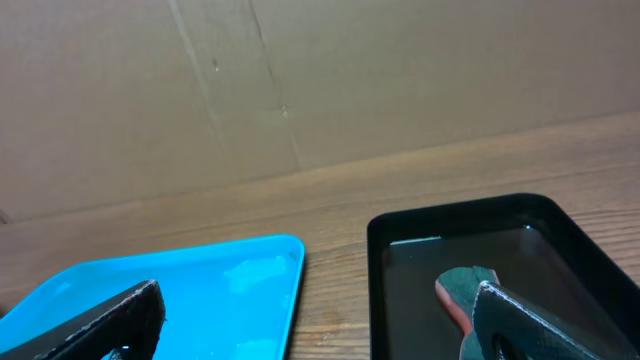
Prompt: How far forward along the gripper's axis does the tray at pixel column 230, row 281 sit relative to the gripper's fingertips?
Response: 0.239 m.

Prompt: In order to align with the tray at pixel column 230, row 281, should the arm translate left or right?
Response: Pretty sure it's left.

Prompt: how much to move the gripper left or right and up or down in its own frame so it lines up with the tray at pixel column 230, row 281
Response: It's 0.108 m left and 0.210 m down.

